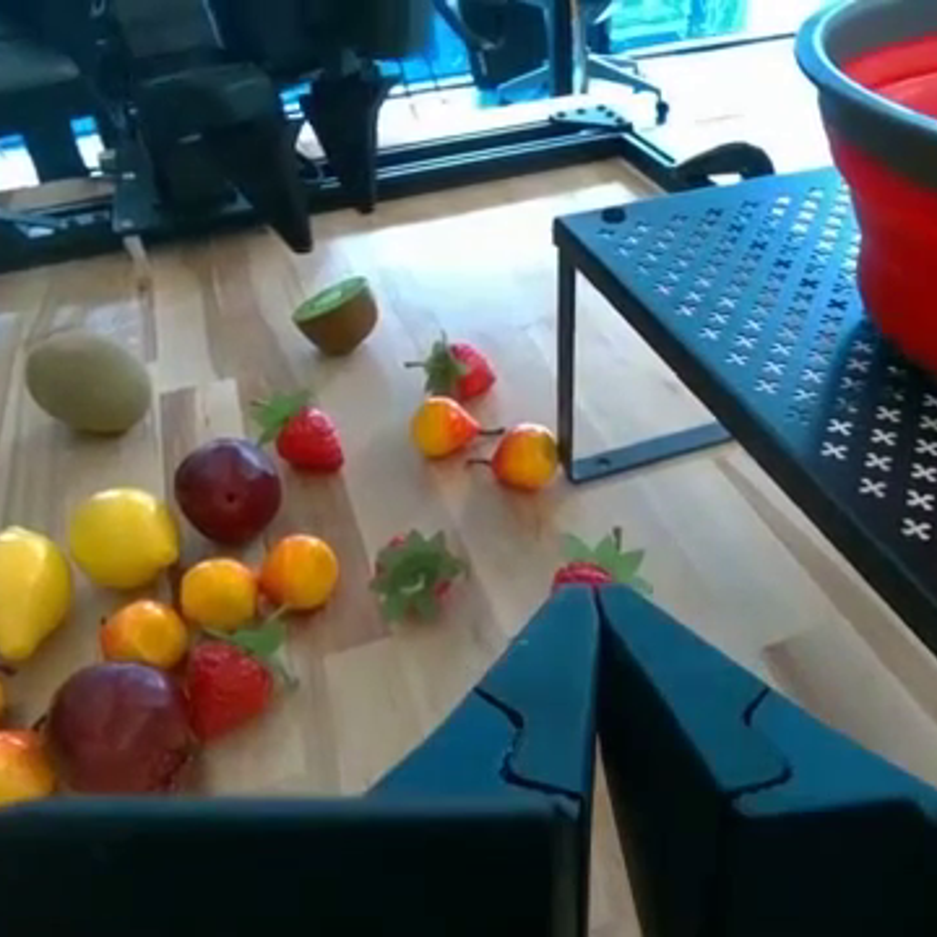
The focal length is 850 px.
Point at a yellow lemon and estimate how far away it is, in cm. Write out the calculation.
Pixel: (123, 529)
Edge pixels: (68, 537), (178, 537)
Size in pixels = 178 - 68 = 110 px
True size ≈ 4.6 cm
Distance = focal length × true size / size in pixels = 850 × 4.6 / 110 = 35.5 cm
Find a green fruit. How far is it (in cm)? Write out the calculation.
Pixel: (87, 376)
Edge pixels: (68, 422), (109, 340)
Size in pixels = √((109 - 68)² + (422 - 340)²) = 92 px
True size ≈ 4.9 cm
Distance = focal length × true size / size in pixels = 850 × 4.9 / 92 = 45.3 cm
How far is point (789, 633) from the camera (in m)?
0.343
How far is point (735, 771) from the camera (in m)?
0.061
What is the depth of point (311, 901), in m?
0.036
